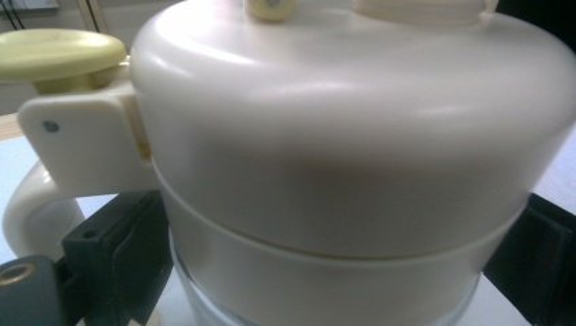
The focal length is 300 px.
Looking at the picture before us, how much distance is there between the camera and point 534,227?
0.063 meters

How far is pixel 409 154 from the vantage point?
0.041 m

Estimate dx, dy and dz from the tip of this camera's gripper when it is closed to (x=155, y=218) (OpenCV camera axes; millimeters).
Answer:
(-43, 7, -41)

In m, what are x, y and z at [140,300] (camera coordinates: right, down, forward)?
(-0.033, 0.032, 0.067)

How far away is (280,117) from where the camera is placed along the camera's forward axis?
1.61 inches

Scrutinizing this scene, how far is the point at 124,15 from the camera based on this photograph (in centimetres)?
112.5

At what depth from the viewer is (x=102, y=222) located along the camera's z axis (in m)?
0.061

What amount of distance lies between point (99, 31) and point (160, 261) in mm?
1328

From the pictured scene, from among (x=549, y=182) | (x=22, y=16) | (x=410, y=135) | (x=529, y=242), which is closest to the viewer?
(x=410, y=135)

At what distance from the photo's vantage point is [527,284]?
0.064m

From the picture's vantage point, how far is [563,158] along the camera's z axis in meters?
0.224

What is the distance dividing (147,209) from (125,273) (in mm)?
14

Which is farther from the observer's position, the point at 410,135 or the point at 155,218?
the point at 155,218

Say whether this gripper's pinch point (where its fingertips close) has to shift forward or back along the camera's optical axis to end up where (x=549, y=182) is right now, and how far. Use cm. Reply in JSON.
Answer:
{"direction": "forward", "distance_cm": 8.7}

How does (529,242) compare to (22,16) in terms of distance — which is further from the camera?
(22,16)

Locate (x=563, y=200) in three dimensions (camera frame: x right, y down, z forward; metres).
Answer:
(0.176, 0.024, 0.186)

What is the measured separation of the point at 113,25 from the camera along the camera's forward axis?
1117 millimetres

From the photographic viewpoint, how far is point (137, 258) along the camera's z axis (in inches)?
2.55

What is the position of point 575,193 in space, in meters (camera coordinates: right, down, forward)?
(0.189, 0.020, 0.191)

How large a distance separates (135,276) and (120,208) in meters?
0.015

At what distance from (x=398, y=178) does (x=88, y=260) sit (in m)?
0.058

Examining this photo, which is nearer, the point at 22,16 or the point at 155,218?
the point at 155,218

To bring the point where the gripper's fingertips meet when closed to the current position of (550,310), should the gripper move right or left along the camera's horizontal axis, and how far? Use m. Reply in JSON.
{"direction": "right", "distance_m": 0.042}

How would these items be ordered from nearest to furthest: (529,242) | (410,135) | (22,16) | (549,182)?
(410,135) < (529,242) < (549,182) < (22,16)

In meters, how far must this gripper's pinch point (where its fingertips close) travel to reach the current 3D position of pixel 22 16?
1.271
